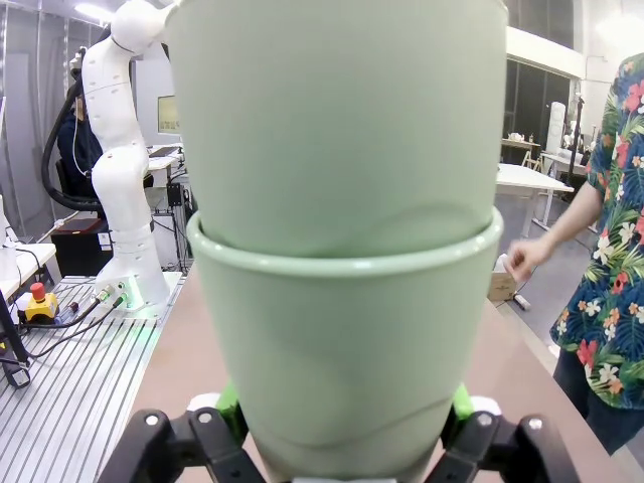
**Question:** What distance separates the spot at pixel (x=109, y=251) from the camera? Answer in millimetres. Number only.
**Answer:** 2052

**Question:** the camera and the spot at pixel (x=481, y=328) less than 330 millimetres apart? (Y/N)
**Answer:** N

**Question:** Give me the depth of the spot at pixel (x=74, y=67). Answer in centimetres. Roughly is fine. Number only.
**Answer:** 175

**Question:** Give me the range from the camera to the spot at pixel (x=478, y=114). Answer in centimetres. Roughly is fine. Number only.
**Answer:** 5

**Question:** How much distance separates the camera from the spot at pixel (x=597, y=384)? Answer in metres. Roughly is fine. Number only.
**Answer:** 0.50

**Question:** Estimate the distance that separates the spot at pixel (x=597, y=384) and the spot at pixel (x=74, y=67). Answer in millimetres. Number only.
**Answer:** 2888

